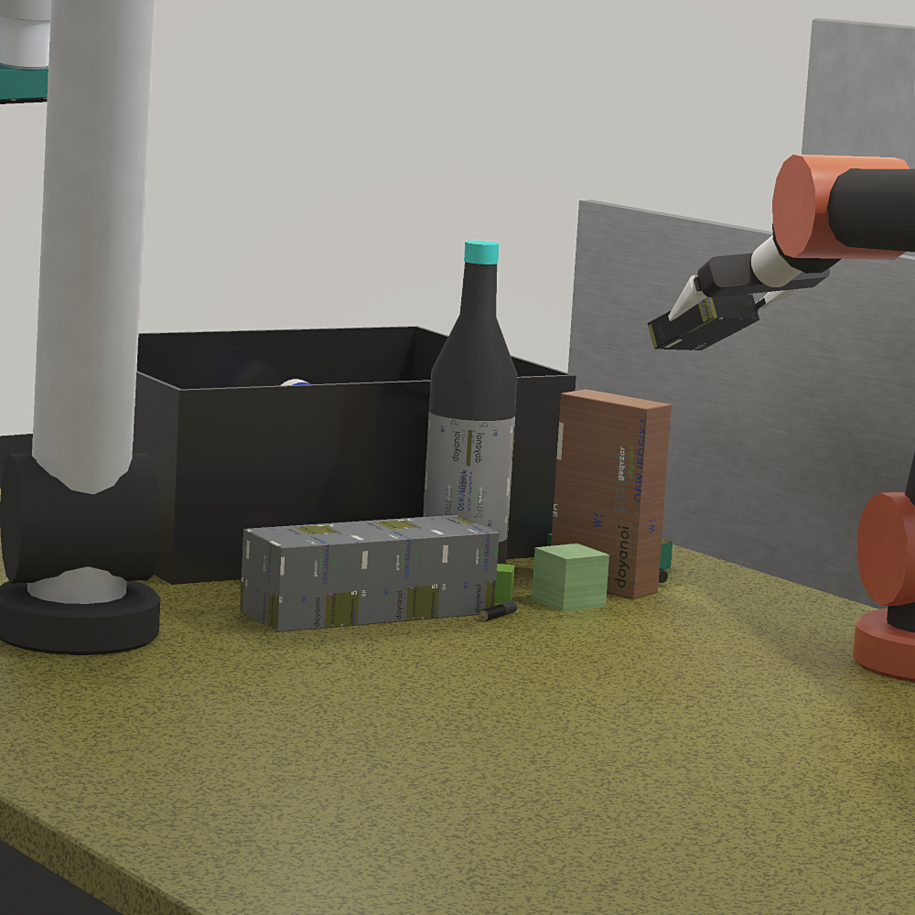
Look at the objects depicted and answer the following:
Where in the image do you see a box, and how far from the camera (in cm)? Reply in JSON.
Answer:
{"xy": [613, 484], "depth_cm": 242.3}

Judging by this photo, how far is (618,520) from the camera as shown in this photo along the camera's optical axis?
242.5 cm

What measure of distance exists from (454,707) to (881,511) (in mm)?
407

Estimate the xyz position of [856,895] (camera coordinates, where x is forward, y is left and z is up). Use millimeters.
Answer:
(1704, -246, -270)

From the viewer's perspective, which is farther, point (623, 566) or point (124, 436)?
point (623, 566)

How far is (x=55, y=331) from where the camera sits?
211.2cm

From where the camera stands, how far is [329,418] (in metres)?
2.428

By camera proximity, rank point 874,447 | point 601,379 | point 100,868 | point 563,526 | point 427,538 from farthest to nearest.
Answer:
point 601,379 > point 874,447 > point 563,526 > point 427,538 > point 100,868

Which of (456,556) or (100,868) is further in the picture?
(456,556)

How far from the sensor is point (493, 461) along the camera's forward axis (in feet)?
7.921

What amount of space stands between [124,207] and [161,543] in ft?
1.323

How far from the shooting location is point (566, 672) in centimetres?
217.4

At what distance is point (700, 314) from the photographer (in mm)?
2646

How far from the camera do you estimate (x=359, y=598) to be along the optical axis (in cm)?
227.7

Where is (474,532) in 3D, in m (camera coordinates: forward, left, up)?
(2.325, -0.014, -0.063)

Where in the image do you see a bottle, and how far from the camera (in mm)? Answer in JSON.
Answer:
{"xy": [473, 407], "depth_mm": 2399}

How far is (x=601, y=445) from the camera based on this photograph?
2426mm

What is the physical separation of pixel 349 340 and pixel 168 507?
1.437 feet

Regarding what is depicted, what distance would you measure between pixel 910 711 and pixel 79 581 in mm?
651
